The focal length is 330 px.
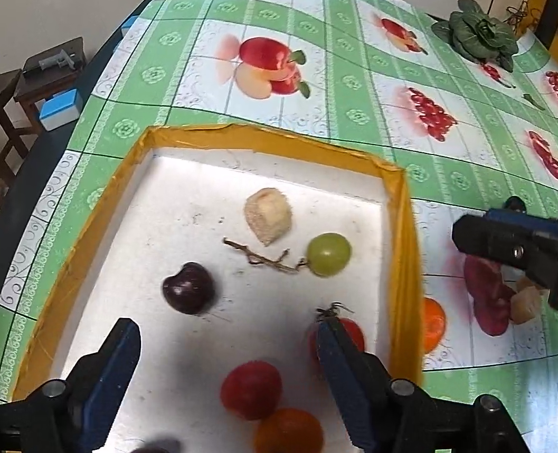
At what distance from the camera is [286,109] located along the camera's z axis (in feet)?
0.938

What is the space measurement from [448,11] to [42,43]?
181.1 cm

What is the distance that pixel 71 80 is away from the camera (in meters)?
0.819

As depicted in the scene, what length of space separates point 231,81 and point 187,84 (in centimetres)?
4.1

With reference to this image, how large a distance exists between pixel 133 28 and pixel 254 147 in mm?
222

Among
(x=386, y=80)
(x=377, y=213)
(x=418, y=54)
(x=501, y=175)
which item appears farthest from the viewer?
(x=418, y=54)

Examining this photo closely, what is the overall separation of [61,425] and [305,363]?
0.143 m

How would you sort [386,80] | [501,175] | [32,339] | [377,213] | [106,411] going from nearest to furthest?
1. [106,411]
2. [32,339]
3. [377,213]
4. [501,175]
5. [386,80]

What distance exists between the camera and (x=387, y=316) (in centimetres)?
18.9

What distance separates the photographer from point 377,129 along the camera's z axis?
0.298m

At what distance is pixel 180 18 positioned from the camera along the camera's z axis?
30.0cm

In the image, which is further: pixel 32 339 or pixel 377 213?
pixel 377 213

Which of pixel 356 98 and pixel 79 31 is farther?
pixel 79 31

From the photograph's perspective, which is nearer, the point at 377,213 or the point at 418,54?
the point at 377,213

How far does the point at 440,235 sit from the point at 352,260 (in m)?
0.085

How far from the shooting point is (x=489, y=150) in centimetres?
30.9

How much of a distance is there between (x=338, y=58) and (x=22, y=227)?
36.8 cm

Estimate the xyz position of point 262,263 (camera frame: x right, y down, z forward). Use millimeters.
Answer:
(-10, 22, 192)

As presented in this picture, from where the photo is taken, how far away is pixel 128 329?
0.299ft

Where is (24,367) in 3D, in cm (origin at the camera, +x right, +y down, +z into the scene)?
(-12.4, 7.1, 11.4)

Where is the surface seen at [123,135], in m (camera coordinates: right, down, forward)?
(-0.124, -0.076, 0.237)

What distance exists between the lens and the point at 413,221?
0.189 metres

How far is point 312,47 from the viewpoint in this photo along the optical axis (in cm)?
32.7
